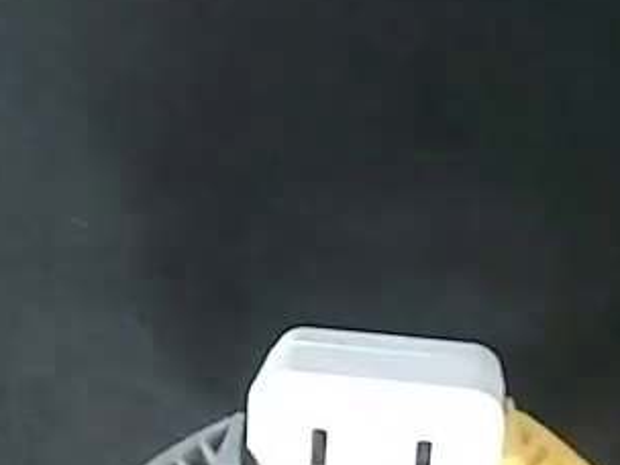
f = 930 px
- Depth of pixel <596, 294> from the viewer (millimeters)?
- I'd say 126 millimeters.
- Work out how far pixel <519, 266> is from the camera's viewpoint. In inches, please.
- Looks like 4.9 inches.
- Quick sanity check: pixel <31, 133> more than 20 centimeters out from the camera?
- no
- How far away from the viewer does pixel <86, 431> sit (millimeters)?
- Looks like 139 millimeters.
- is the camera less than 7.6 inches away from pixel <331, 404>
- yes
